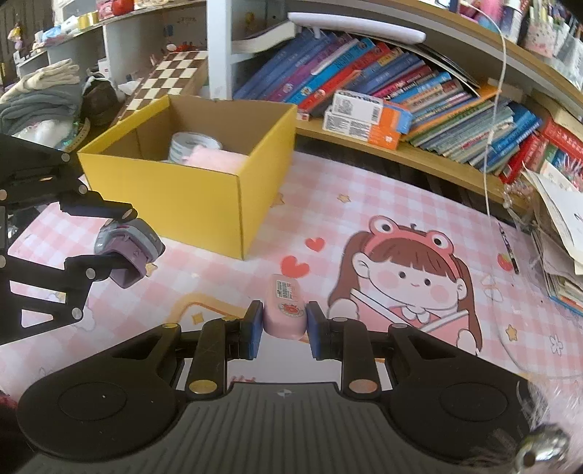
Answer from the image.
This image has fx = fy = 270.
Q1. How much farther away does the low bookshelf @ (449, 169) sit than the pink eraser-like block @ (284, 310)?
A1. 30.3cm

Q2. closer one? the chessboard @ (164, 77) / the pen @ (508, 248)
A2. the pen

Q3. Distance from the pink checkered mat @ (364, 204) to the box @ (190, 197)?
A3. 26.3cm

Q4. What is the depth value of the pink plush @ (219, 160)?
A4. 29.8cm

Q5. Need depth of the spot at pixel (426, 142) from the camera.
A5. 46.6cm

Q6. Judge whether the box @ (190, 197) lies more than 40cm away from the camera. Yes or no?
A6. no

